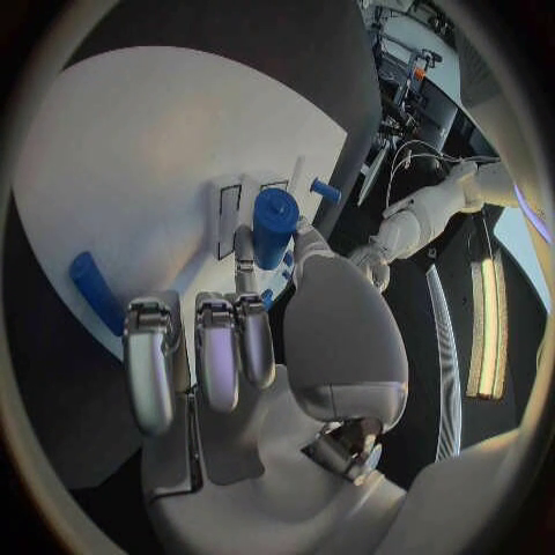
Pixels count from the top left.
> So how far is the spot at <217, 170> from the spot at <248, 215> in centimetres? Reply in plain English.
The distance separating the spot at <217, 170> and the spot at <248, 215> is roughly 4 cm.
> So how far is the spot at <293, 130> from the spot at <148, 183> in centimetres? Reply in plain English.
The distance separating the spot at <293, 130> and the spot at <148, 183> is roughly 13 cm.
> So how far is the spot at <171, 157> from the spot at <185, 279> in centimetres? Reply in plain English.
The distance separating the spot at <171, 157> and the spot at <185, 279> is roughly 8 cm.
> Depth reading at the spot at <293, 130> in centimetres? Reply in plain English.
The range from the camera to the spot at <293, 130> is 13 cm.
